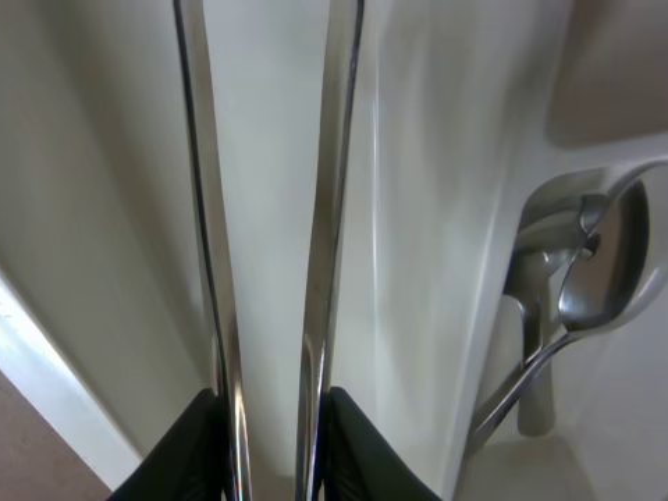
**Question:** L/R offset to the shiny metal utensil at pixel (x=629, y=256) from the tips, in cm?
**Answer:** right 12.4

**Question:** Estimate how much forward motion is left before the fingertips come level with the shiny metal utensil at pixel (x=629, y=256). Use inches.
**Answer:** 2.7

